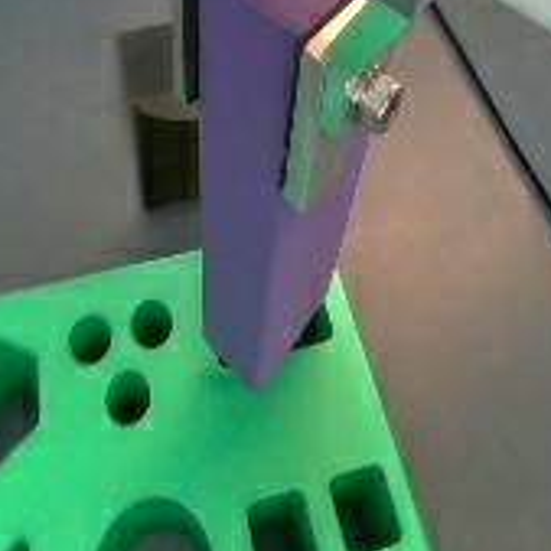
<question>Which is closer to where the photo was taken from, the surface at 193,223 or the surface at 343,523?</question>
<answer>the surface at 343,523</answer>
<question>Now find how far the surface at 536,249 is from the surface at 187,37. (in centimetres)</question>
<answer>approx. 32.0 cm</answer>
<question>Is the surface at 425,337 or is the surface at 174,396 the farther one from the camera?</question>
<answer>the surface at 425,337</answer>
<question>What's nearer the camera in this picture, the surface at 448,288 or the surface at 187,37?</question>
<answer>the surface at 187,37</answer>
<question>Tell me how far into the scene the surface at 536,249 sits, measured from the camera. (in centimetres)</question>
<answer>approx. 37.7 cm</answer>
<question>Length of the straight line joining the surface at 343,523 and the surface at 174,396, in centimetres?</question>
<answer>approx. 10.2 cm</answer>
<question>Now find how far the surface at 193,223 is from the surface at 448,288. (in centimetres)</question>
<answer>approx. 17.4 cm</answer>
